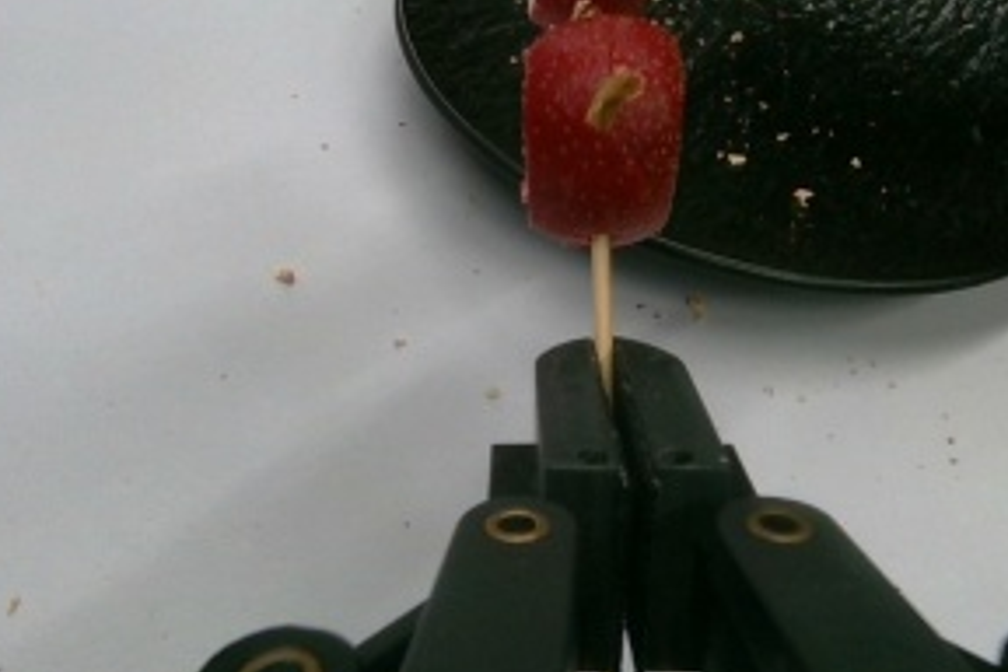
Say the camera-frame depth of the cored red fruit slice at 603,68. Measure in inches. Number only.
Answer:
3.6
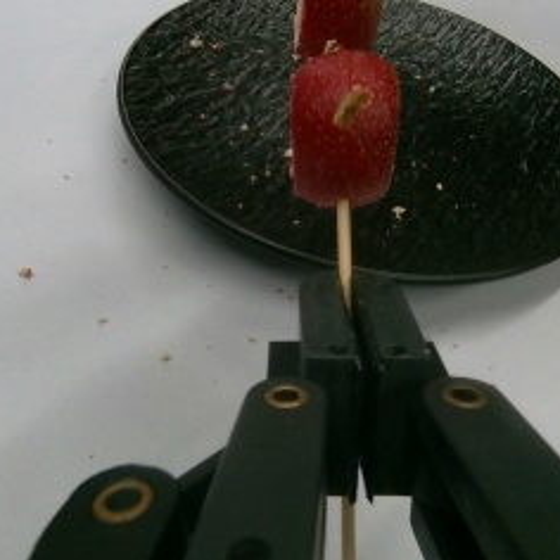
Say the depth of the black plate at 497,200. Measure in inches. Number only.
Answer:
8.0
